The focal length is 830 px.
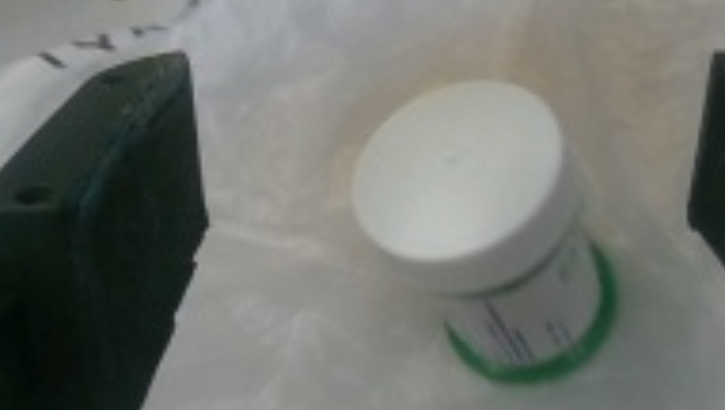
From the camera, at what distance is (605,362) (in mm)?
172

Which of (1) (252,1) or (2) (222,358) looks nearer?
(2) (222,358)

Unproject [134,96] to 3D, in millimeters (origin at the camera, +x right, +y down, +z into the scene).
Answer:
(-27, -13, 99)

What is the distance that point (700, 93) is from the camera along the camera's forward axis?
0.199 meters

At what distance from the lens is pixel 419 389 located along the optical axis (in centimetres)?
18.8

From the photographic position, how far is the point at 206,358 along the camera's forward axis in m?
0.220

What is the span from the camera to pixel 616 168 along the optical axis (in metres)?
0.197

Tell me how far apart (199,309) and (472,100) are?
0.109 meters

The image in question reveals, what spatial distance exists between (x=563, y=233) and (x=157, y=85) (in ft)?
0.263

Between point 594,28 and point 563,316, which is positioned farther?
point 594,28

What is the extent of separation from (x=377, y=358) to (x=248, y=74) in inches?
4.67

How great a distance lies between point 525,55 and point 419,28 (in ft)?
0.129

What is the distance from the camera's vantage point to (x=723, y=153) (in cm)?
10.6

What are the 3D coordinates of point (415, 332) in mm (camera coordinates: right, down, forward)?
(13, 30, 197)

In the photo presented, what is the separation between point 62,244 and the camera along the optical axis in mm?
77

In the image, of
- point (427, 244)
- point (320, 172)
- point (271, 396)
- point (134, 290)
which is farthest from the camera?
point (320, 172)

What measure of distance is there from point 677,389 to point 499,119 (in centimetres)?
6.5

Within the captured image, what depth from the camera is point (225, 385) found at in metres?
0.212

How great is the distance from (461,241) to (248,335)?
0.300ft

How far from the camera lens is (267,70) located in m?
0.273

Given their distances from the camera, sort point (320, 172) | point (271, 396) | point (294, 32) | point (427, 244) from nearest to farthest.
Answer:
point (427, 244)
point (271, 396)
point (320, 172)
point (294, 32)

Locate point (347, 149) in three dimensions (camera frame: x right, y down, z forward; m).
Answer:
(-0.004, -0.016, 0.234)
